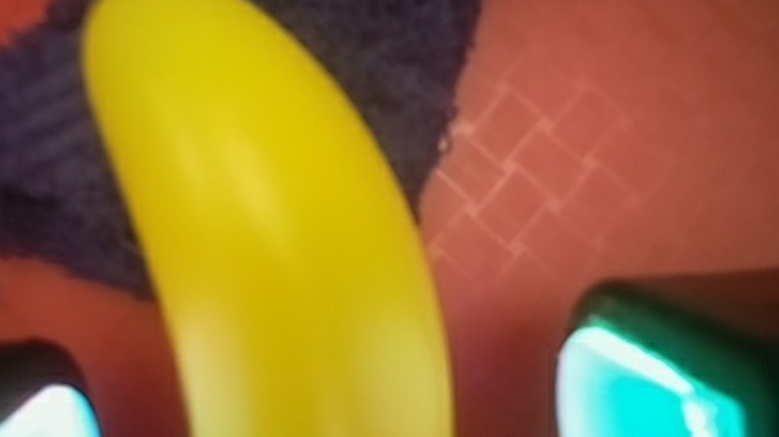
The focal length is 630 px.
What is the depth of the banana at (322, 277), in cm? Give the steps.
Real span ≈ 2.5 cm
Endpoints: (161, 308), (424, 258)
Span in pixels = √((424 − 161)² + (308 − 258)²) = 268 px
Depth = focal length × real span ÷ span in pixels = 630 × 2.5 ÷ 268 = 5.9 cm
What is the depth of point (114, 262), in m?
0.08
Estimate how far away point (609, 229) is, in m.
0.09
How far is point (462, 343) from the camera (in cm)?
8.4
